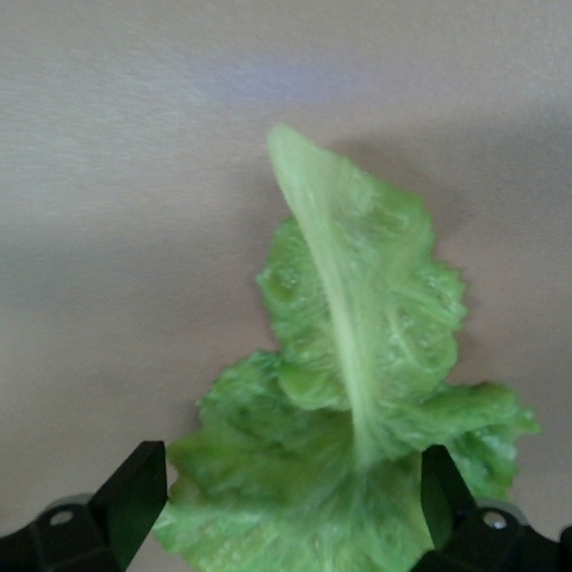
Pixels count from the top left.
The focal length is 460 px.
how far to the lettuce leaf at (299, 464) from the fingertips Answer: approx. 0.022 m
